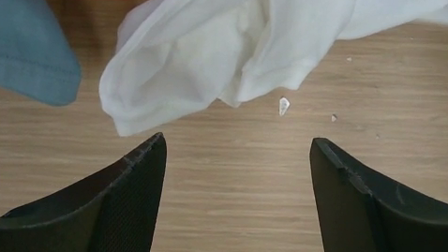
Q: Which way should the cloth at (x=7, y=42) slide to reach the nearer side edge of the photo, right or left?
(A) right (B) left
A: (B) left
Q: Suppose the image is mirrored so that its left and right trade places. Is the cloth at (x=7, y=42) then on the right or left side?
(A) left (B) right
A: (B) right
